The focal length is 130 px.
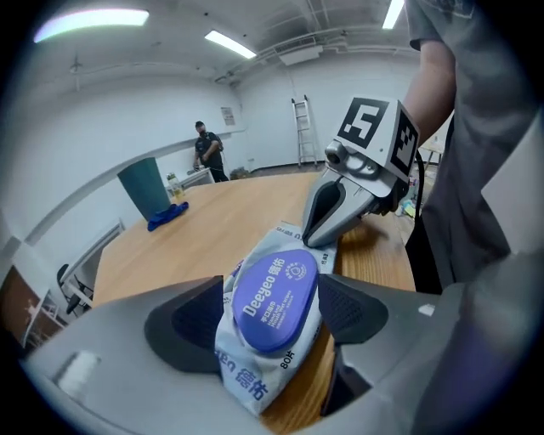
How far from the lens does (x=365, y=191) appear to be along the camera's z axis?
120 millimetres

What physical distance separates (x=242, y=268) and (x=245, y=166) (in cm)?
421.6

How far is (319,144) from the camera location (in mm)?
3144

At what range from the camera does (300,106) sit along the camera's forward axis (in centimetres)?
276.4

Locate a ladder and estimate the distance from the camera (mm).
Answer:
(300,129), 3028 mm

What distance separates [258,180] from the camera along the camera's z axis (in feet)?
1.856

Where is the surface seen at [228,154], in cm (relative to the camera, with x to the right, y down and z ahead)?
(-121.3, -167.9, 329.4)

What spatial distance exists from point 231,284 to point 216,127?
3.778 metres

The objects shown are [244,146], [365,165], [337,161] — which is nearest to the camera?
[365,165]

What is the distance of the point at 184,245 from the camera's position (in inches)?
10.63

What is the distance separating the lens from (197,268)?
7.80 inches

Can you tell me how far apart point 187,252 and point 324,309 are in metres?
0.277

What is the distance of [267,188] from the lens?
456mm

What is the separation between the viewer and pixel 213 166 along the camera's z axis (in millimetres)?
2387

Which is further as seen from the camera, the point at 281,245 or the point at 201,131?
the point at 201,131

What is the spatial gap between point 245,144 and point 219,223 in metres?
4.232

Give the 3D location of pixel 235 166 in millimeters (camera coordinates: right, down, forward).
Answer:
(-1058, -1400, 3599)

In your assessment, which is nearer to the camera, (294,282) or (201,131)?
(294,282)
